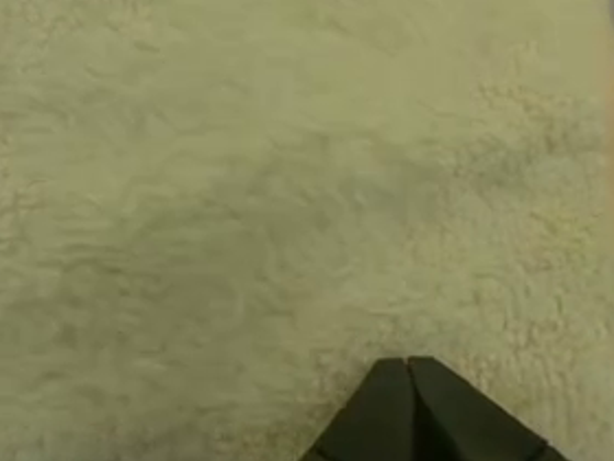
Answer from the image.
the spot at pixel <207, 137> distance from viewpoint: 11.0 cm.
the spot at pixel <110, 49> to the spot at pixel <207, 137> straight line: 2.0 cm.
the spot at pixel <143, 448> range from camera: 10.3 cm.
